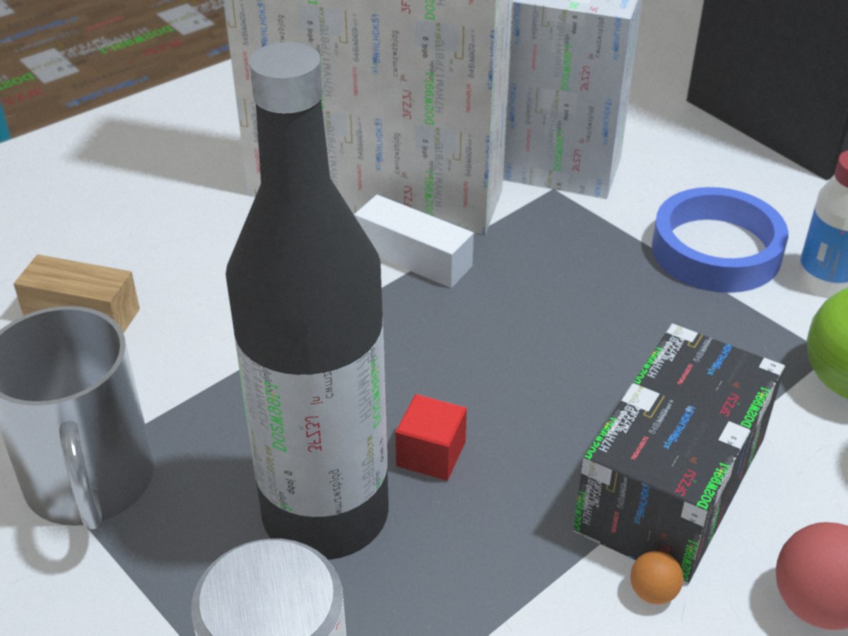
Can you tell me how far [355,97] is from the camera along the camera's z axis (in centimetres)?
84.2

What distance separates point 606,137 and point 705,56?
167 mm

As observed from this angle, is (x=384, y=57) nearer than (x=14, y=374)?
No

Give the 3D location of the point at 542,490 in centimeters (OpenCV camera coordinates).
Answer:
(7.2, 10.4, 70.9)

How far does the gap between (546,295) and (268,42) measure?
267 millimetres

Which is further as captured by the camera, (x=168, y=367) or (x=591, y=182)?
(x=591, y=182)

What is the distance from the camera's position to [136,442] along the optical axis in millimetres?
684

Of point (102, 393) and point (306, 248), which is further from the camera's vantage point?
point (102, 393)

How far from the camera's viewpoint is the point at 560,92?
87.8 centimetres

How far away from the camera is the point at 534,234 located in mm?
895

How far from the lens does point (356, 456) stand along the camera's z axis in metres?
0.62

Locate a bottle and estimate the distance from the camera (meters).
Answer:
[308, 326], 0.549 meters

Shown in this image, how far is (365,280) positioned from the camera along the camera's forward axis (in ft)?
1.83

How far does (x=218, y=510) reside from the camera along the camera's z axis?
27.49 inches

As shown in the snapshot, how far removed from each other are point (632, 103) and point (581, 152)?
0.15 meters

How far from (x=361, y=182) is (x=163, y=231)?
0.512 feet

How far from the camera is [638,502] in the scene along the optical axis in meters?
0.64

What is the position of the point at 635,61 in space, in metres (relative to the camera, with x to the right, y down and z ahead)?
(0.196, -0.238, 1.086)
